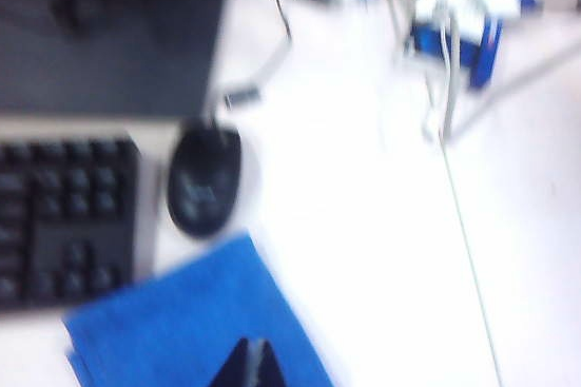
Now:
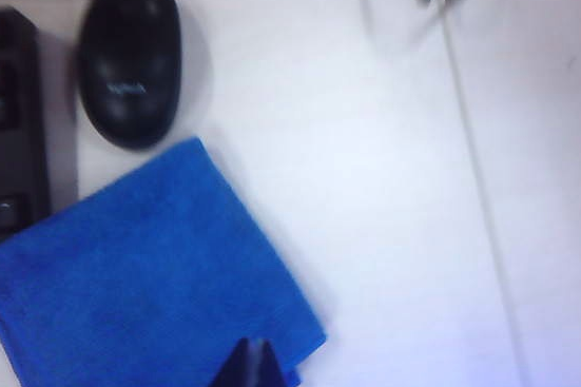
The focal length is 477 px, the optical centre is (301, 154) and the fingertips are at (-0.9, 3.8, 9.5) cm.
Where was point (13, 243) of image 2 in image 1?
[100, 304]
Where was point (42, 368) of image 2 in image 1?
out of view
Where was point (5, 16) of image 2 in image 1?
[123, 141]
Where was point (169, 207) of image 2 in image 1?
[220, 285]
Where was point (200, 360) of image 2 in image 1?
out of view
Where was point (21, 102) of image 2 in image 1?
[125, 201]
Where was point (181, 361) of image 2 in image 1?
out of view
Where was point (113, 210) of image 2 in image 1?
[178, 285]
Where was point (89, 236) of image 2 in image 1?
[157, 303]
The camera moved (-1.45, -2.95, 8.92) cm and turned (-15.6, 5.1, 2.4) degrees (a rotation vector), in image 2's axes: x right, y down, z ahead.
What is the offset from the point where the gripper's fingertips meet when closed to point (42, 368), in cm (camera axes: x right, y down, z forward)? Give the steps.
In image 1: out of view, so can't triangulate
Depth ≈ 25.7 cm
Right of the camera ≈ -13.8 cm
Down from the camera ≈ 11.5 cm
From the fingertips = (right, down, depth) - fingertips = (-13.8, 11.5, 25.7) - (-0.9, 3.8, 9.5) = (-12.9, 7.7, 16.2) cm
Is that point where the fingertips would close? no
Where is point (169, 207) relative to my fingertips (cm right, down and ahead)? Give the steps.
In image 1: (220, 285)
Lens distortion: small
Without the rotation = (220, 285) rotated by (15.6, -5.1, -2.4) degrees = (182, 157)
Disparity in y = 157 - 207 = -50 px
Pixels from centre = 157 - 154 = 3 px
Depth = (focal length · move down - pixels from centre · move ahead) / disparity = (477 · (-2.95) - 3 · 8.92) / (-50) = (-1407.15 - 26.76) / (-50) = -1433.91 / (-50) = 28.7 cm
Right of the camera = (x - centre x) · depth / focal length = (169 - 301) · 28.7 / 477 = -7.9 cm
Down from the camera = (y - centre y) · depth / focal length = (207 - 154) · 28.7 / 477 = 3.2 cm
From the fingertips = (right, down, depth) - fingertips = (-7.9, 3.2, 28.7) - (-0.9, 3.8, 9.5) = (-7.0, -0.6, 19.2) cm
Is that point where the fingertips would close? no
